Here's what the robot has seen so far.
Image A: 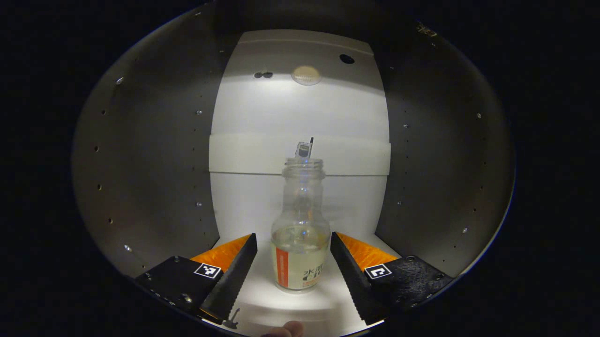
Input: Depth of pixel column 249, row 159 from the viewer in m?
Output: Approximately 0.232 m
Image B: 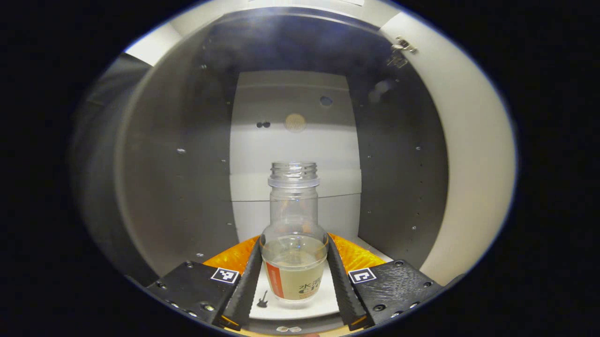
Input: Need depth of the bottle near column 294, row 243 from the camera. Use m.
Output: Approximately 0.100 m
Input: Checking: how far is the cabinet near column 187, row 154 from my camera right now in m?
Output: Approximately 0.155 m
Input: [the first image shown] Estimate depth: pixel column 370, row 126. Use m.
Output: Approximately 0.249 m
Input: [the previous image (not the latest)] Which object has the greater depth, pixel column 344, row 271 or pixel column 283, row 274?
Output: Pixel column 283, row 274
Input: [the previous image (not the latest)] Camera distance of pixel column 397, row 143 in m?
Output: Approximately 0.229 m
